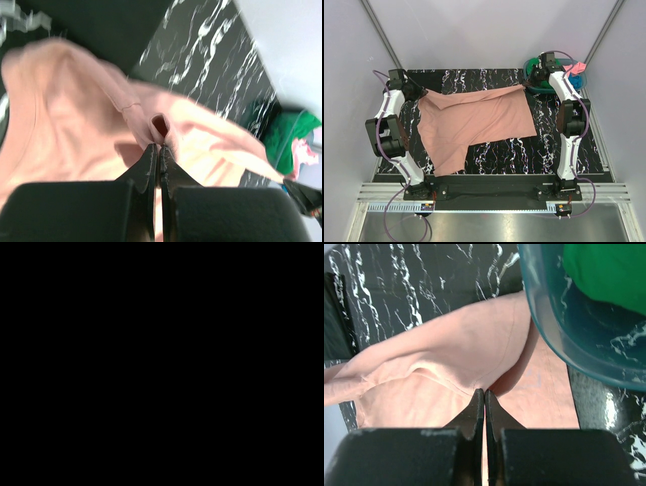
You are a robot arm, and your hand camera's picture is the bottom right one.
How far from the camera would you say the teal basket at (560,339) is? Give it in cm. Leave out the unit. 14.8
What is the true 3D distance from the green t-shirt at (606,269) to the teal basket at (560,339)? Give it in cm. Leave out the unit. 6.0
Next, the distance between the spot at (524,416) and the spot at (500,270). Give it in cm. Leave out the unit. 19.5
